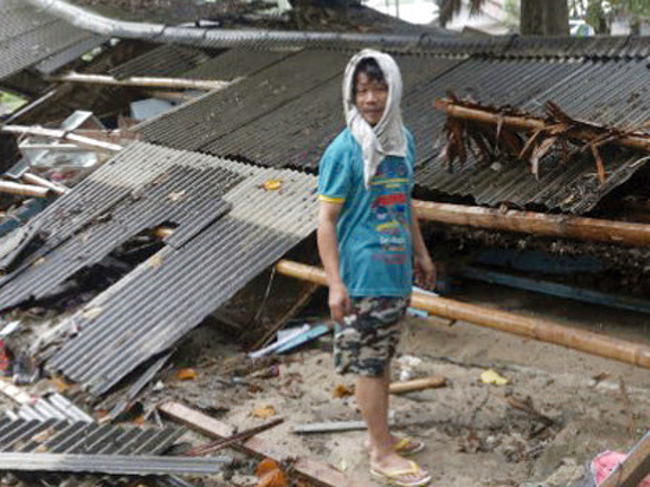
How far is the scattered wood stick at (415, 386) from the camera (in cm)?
430.5
